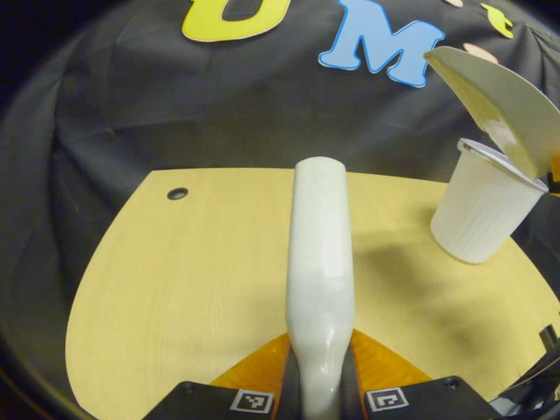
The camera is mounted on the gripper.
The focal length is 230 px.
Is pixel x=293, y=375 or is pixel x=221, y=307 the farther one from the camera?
pixel x=221, y=307

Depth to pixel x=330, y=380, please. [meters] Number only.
0.082

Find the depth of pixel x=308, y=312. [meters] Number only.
0.101

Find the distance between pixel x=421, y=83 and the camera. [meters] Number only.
0.534

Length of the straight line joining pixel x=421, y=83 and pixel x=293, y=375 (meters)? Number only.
0.847

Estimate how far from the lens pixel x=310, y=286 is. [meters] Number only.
0.108

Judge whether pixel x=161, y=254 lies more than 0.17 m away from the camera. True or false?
true

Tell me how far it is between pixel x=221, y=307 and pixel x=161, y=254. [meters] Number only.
0.177

